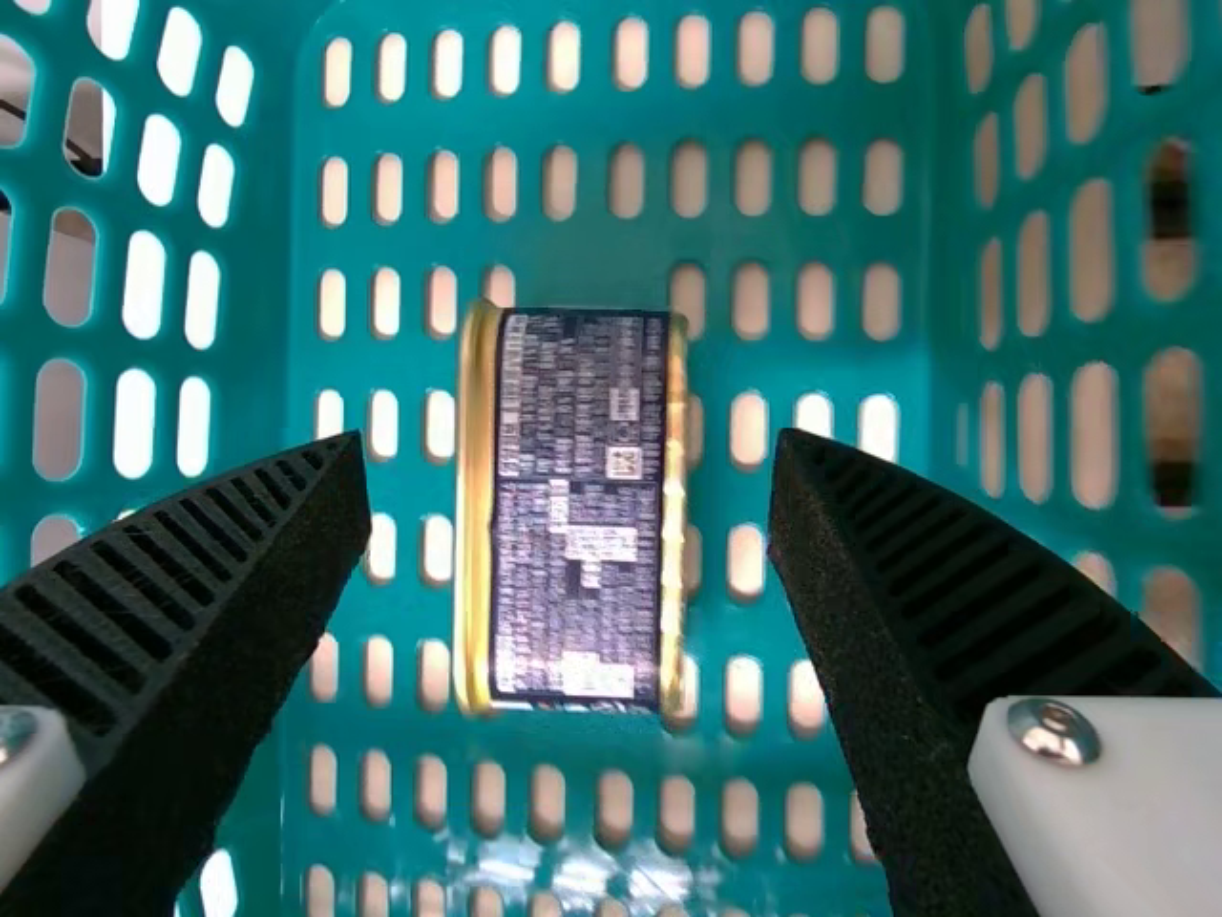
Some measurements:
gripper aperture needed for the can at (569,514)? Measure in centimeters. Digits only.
5.0
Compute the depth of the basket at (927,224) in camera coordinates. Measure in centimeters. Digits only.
20.7
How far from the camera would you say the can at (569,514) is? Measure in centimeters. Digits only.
16.4
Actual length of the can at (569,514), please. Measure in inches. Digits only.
3.5
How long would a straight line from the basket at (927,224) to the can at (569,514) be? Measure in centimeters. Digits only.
13.1
